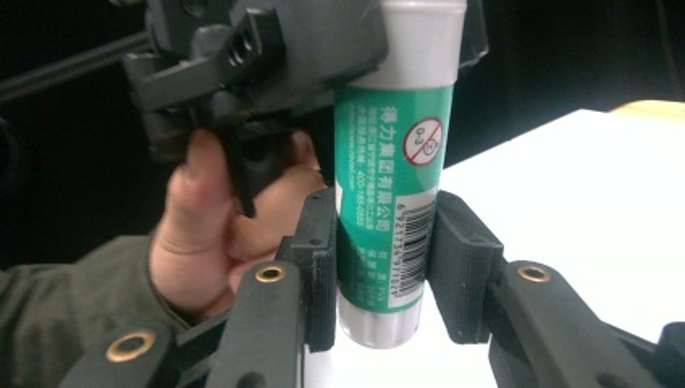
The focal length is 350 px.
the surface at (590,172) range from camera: 15 inches
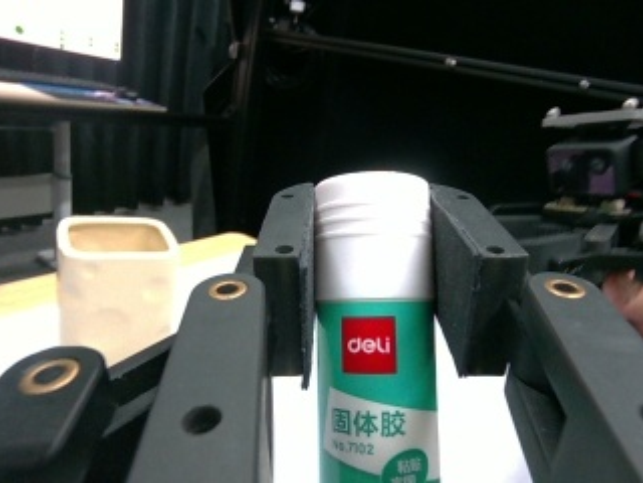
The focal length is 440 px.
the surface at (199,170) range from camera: 64 inches
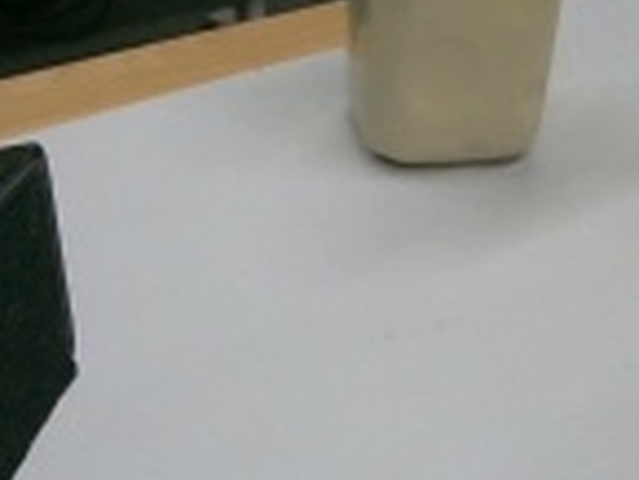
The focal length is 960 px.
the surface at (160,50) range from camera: 22 inches
